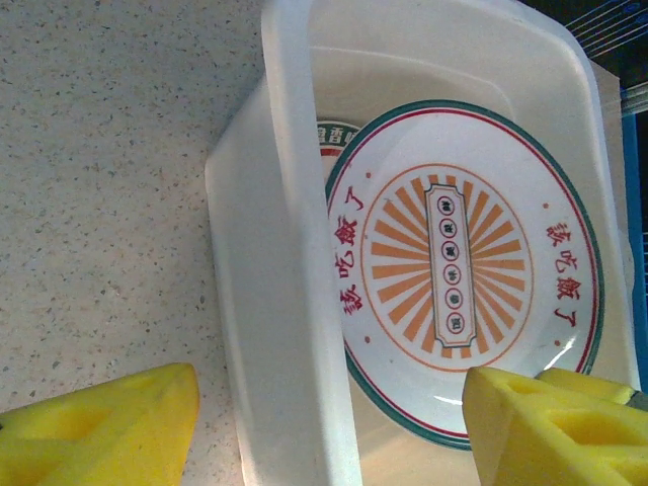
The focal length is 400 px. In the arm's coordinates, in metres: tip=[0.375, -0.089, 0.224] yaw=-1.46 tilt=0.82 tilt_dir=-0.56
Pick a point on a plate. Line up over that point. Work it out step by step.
Plate: pixel (467, 263)
Spot straight below the gripper: (161, 326)
Offset right in the image ~ 0.128 m
Offset up in the image ~ 0.038 m
Image right, in the arm's axes = (cos(yaw), sin(yaw)) = (cos(-1.46), sin(-1.46)) = (0.111, -0.994)
Image up, in the arm's axes = (-sin(yaw), cos(yaw)) = (0.994, 0.111)
Move = offset right * image right + offset up * image up = 0.128 * (0.111, -0.994) + 0.038 * (0.994, 0.111) = (0.052, -0.123) m
Target = tip + move = (0.375, -0.089) + (0.052, -0.123) = (0.427, -0.212) m
Distance to move = sqrt(0.052**2 + (-0.123)**2) = 0.134 m
Already lined up (within 0.02 m)? 0.134 >= 0.02, so no
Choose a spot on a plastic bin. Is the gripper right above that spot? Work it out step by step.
Plastic bin: pixel (349, 60)
Spot straight below the gripper: (161, 326)
Offset right in the image ~ 0.068 m
Offset up in the image ~ 0.151 m
Image right, in the arm's axes = (cos(yaw), sin(yaw)) = (cos(-1.46), sin(-1.46)) = (0.111, -0.994)
Image up, in the arm's axes = (-sin(yaw), cos(yaw)) = (0.994, 0.111)
Move = offset right * image right + offset up * image up = 0.068 * (0.111, -0.994) + 0.151 * (0.994, 0.111) = (0.158, -0.051) m
Target = tip + move = (0.375, -0.089) + (0.158, -0.051) = (0.533, -0.140) m
Distance to move = sqrt(0.158**2 + (-0.051)**2) = 0.166 m
Lined up (within 0.02 m)? 0.166 >= 0.02, so no
